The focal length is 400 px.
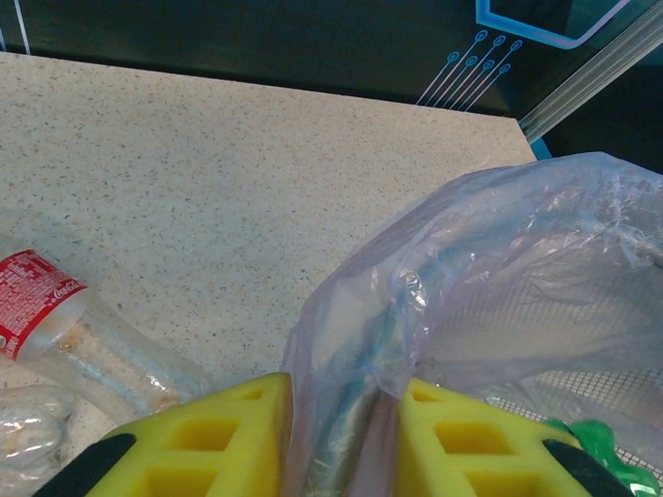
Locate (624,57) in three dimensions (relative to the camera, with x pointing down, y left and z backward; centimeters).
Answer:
(-29.7, -45.7, -62.2)

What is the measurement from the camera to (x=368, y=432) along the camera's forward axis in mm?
76

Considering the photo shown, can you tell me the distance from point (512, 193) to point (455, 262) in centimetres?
3.7

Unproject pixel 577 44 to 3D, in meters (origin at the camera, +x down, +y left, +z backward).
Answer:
(-0.313, -0.377, -0.611)

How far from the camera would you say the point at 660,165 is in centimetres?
60.9

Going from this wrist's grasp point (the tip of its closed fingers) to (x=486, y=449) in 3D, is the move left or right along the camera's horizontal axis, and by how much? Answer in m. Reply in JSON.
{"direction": "right", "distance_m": 0.025}

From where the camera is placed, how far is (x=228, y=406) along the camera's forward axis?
7.3 centimetres

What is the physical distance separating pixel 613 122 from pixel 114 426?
0.80 meters

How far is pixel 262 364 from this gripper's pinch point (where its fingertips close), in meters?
0.28

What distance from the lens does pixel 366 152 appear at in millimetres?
532

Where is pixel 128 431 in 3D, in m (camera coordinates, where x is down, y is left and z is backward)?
(0.030, 0.033, -0.065)

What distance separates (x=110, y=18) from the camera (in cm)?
38.4

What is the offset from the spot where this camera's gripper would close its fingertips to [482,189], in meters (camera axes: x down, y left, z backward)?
(-0.051, -0.043, -0.025)

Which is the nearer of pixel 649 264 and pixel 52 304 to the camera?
pixel 649 264

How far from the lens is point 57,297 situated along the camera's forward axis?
258mm

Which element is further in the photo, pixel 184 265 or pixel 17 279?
pixel 184 265

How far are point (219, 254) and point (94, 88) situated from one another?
21.4cm

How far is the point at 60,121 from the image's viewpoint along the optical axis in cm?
37.3

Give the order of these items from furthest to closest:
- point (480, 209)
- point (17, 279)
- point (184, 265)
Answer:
point (184, 265) > point (17, 279) > point (480, 209)

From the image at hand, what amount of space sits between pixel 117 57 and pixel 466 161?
48.1 cm

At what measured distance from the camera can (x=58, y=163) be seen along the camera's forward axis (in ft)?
1.17

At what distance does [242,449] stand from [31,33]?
0.48m

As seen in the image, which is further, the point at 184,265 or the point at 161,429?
the point at 184,265

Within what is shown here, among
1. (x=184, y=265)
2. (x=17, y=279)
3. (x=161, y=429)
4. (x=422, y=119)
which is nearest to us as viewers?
(x=161, y=429)

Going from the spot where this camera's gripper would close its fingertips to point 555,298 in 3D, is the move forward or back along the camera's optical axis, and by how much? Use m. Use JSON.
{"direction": "forward", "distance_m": 0.079}

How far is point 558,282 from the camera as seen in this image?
0.535ft

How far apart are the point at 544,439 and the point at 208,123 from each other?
1.479 feet
